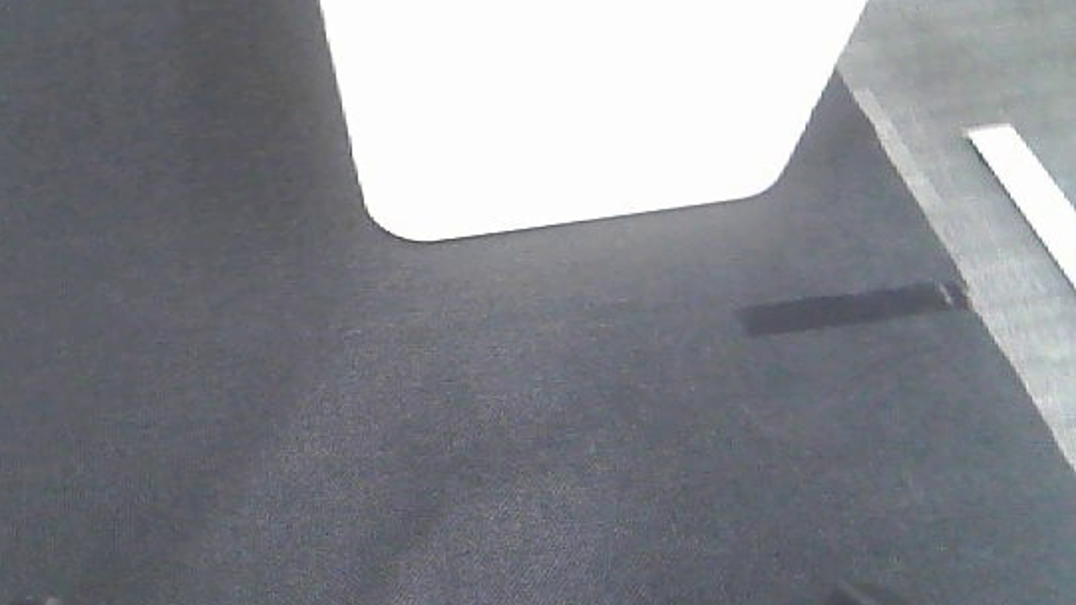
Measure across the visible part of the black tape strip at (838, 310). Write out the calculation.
True span ~ 10.8 cm
Edges: (743, 323), (966, 293)
Apparent span = sqrt((966 - 743)**2 + (323 - 293)**2) = 225 px
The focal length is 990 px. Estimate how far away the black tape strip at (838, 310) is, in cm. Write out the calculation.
Depth = focal length * true span / apparent span = 990 * 10.8 / 225 = 47.5 cm
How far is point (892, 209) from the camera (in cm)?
50.1
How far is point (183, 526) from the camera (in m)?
0.414
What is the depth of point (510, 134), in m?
0.427
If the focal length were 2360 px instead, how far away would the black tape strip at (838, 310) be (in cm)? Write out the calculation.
Depth = focal length * true span / apparent span = 2360 * 10.8 / 225 = 113.3 cm
